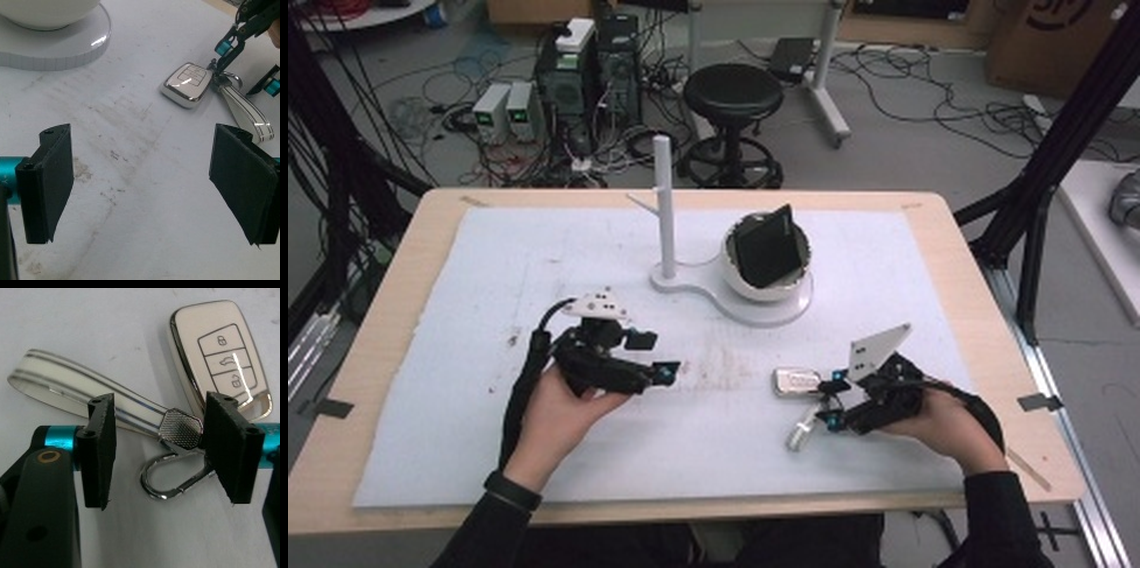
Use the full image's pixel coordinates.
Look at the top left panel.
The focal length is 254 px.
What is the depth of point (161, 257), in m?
0.17
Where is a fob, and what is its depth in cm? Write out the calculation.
Pixel: (188, 84)
Edges: (172, 74), (203, 92)
Apparent size = √((203 − 172)² + (92 − 74)²) = 36 px
Actual size ≈ 3.8 cm
Distance = focal length × actual size ÷ apparent size = 254 × 3.8 ÷ 36 = 26.8 cm
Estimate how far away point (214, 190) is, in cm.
21.0
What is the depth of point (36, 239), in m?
0.08
